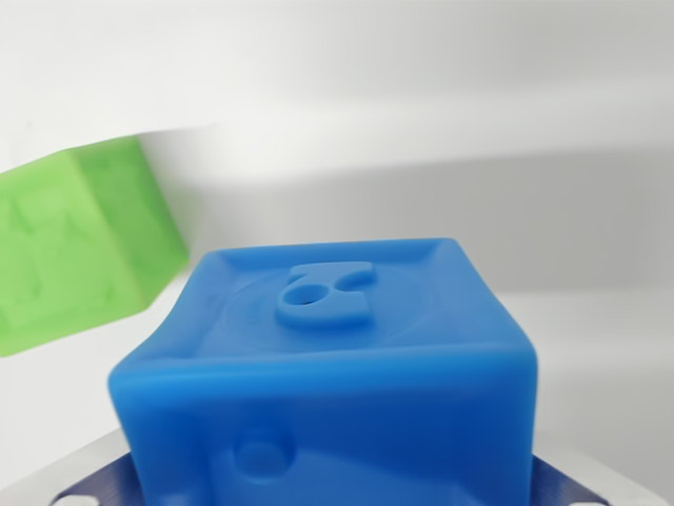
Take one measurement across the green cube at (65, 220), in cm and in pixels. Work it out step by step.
True size ≈ 5.5 cm
Endpoints: (45, 157), (100, 324)
Size in the image = √((100 − 45)² + (324 − 157)²) = 176 px
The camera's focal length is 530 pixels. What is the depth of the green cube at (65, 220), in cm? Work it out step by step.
Depth = focal length × true size ÷ size in the image = 530 × 5.5 ÷ 176 = 16.6 cm
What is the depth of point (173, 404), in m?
0.071
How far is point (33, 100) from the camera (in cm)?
20.7
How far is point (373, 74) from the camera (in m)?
0.204
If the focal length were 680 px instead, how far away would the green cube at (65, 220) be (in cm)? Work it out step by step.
Depth = focal length × true size ÷ size in the image = 680 × 5.5 ÷ 176 = 21.2 cm
